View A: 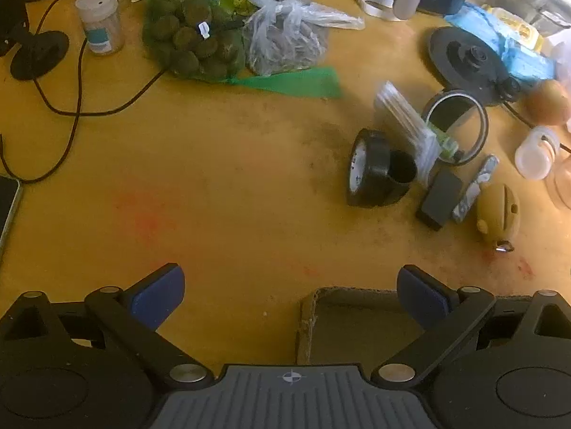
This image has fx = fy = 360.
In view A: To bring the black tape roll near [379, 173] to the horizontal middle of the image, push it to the left.
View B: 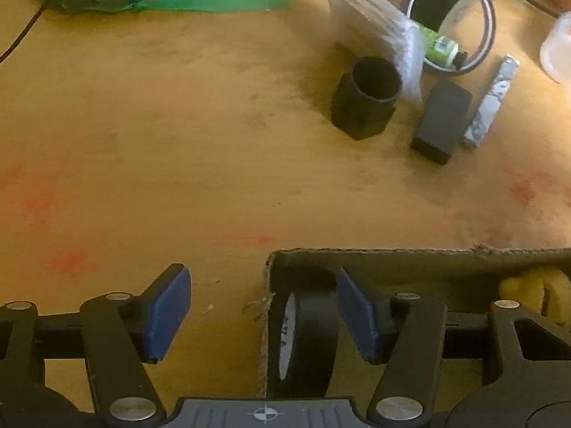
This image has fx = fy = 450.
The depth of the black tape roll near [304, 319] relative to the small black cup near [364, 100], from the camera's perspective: closer.
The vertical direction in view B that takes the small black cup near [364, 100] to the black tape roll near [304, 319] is down.
